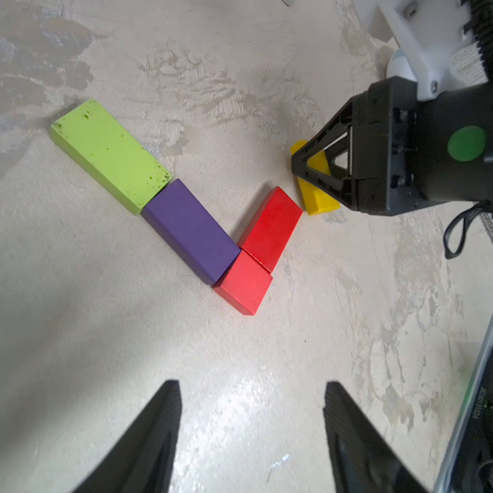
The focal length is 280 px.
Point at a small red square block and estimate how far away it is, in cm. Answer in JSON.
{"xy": [244, 284], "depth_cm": 18.3}
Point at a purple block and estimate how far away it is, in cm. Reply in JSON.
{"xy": [190, 231], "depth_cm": 17.2}
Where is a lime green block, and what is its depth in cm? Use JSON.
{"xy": [108, 153], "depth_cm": 15.8}
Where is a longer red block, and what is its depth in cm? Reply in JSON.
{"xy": [271, 228], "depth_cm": 20.7}
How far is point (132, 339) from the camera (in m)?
0.15
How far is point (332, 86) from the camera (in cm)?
32.4
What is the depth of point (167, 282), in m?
0.17
